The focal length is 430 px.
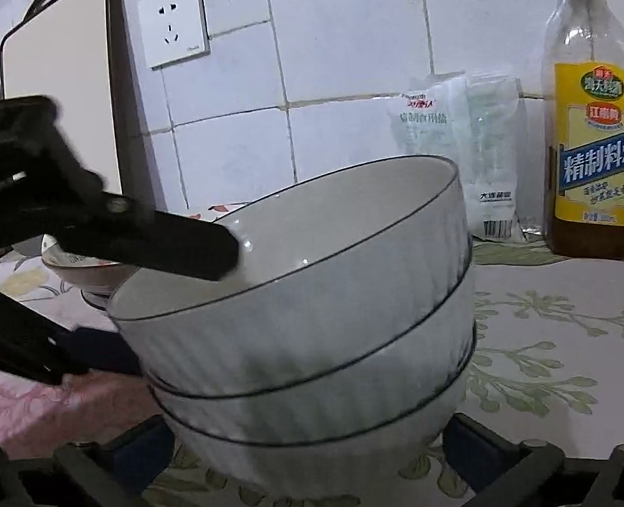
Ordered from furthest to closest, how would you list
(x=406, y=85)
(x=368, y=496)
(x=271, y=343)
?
1. (x=406, y=85)
2. (x=368, y=496)
3. (x=271, y=343)

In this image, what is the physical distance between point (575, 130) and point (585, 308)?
0.14m

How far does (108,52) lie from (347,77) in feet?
0.94

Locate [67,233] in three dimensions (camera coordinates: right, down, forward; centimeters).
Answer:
(-6.8, -0.8, 10.9)

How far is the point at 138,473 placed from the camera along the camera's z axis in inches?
3.82

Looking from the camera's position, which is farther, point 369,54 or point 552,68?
point 369,54

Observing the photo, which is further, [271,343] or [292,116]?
[292,116]

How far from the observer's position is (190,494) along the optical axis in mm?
154

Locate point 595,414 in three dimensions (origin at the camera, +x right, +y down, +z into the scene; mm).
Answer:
(134, 69, 162)

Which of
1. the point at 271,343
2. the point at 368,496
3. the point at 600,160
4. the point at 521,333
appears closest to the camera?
the point at 271,343

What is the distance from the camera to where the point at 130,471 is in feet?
0.31

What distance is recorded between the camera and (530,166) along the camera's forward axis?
0.36 meters

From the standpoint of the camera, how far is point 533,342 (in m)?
0.22

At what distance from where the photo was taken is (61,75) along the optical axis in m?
0.48

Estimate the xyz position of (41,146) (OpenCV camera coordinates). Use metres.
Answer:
(-0.066, -0.029, 0.090)

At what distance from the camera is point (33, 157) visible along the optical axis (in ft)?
0.30

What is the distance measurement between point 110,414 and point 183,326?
0.16 metres

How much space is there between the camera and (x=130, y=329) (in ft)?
0.33

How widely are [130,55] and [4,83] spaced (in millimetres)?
269

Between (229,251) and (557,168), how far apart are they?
11.46 inches

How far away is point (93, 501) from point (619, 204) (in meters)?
0.38

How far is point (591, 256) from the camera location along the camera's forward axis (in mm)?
309

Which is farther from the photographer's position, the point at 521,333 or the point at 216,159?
the point at 216,159
